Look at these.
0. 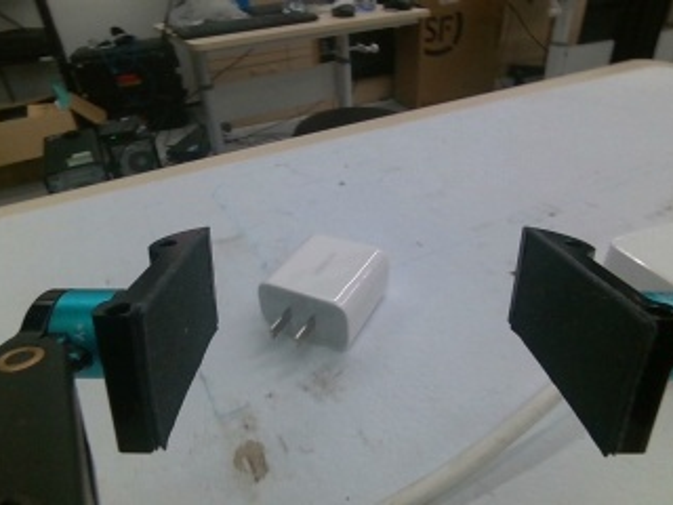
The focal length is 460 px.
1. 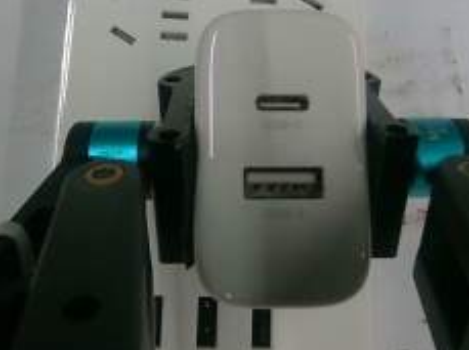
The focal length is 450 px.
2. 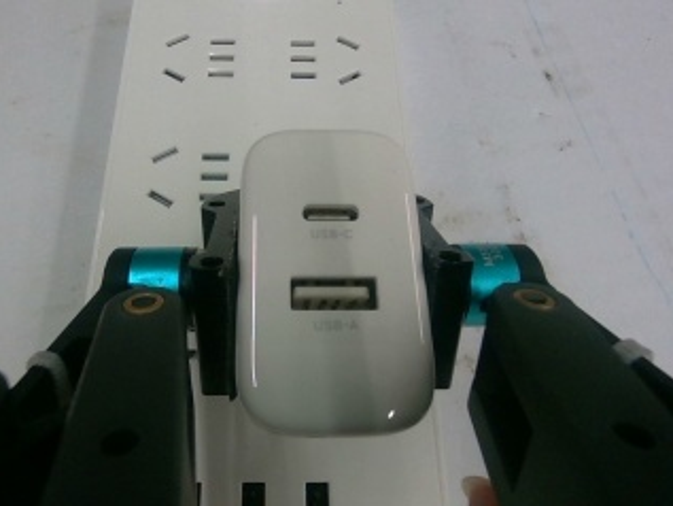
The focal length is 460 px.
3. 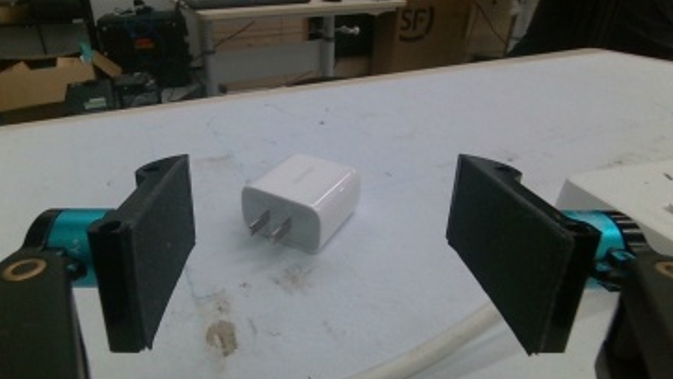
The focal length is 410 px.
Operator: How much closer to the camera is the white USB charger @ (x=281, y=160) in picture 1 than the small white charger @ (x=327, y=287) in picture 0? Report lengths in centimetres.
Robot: 11.6 cm.
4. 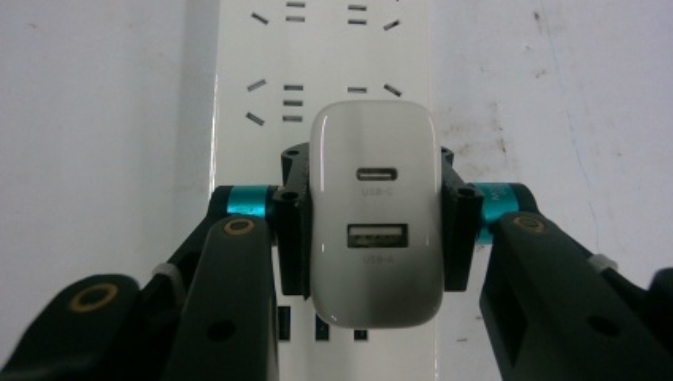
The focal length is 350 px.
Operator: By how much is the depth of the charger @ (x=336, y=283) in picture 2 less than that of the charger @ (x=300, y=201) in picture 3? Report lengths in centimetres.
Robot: 10.5 cm.
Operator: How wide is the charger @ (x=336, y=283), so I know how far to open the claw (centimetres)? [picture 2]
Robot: About 3.4 cm.
